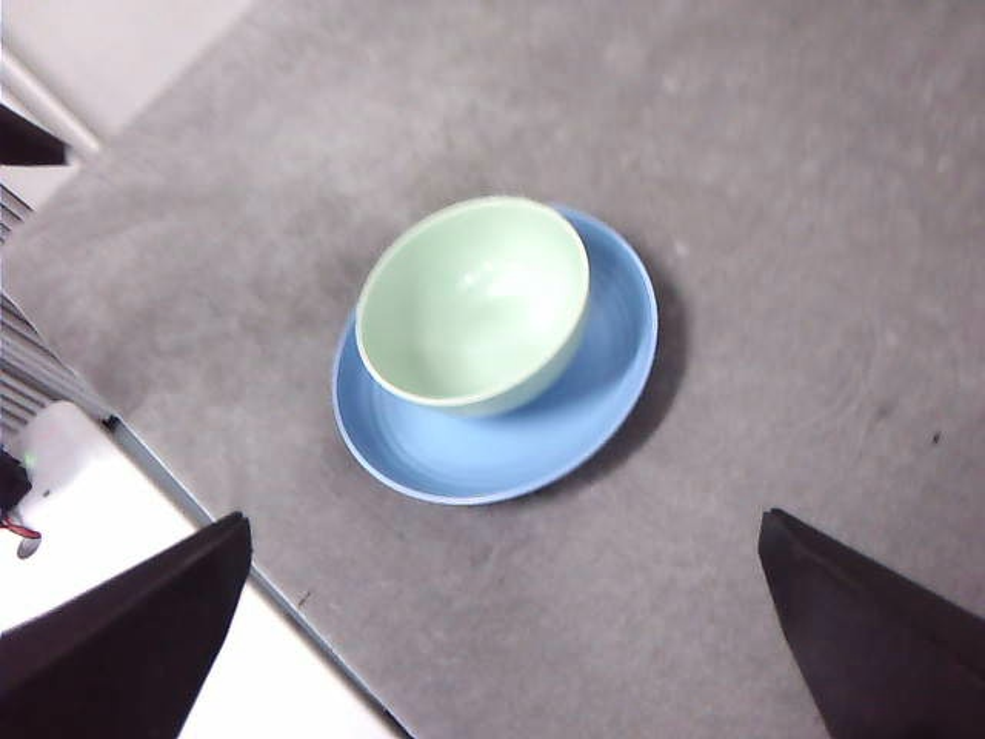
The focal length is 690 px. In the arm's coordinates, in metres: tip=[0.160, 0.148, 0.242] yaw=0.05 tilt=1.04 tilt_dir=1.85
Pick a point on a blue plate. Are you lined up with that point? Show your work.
Blue plate: at (436, 458)
Going straight down, the gripper lands at: (692, 729)
Offset right in the picture: about -0.119 m
Offset up in the picture: about 0.140 m
Picture right, in the arm's axes = (cos(yaw), sin(yaw)) = (cos(0.05), sin(0.05)) = (0.999, 0.050)
Picture up, in the arm's axes = (-sin(yaw), cos(yaw)) = (-0.050, 0.999)
Move = offset right * picture right + offset up * picture up = -0.119 * (0.999, 0.050) + 0.140 * (-0.050, 0.999) = (-0.126, 0.134) m
Target = tip + move = (0.160, 0.148) + (-0.126, 0.134) = (0.034, 0.282) m
Length of the move = sqrt((-0.126)^2 + 0.134^2) = 0.184 m
Lined up (within 0.02 m)? 0.184 >= 0.02, so no
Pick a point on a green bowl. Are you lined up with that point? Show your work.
Green bowl: at (470, 311)
Going straight down, the gripper lands at: (692, 729)
Offset right in the picture: about -0.096 m
Offset up in the picture: about 0.232 m
Picture right, in the arm's axes = (cos(yaw), sin(yaw)) = (cos(0.05), sin(0.05)) = (0.999, 0.050)
Picture up, in the arm's axes = (-sin(yaw), cos(yaw)) = (-0.050, 0.999)
Move = offset right * picture right + offset up * picture up = -0.096 * (0.999, 0.050) + 0.232 * (-0.050, 0.999) = (-0.108, 0.227) m
Target = tip + move = (0.160, 0.148) + (-0.108, 0.227) = (0.052, 0.375) m
Length of the move = sqrt((-0.108)^2 + 0.227^2) = 0.251 m
Lined up (within 0.02 m)? 0.251 >= 0.02, so no
